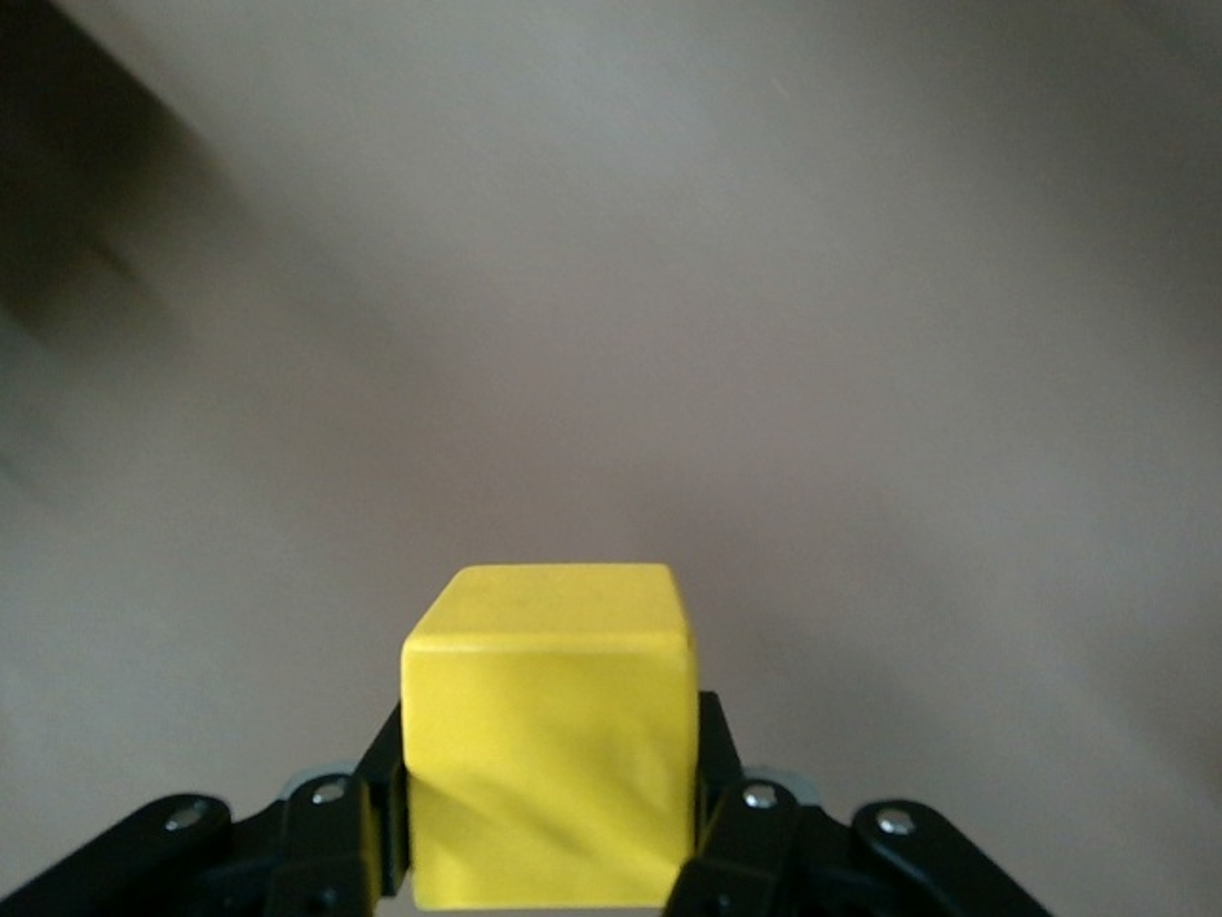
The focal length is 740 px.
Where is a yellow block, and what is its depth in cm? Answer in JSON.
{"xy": [548, 677], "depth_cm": 12.6}
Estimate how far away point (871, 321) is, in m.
0.38
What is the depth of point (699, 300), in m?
0.39
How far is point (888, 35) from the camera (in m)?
0.35
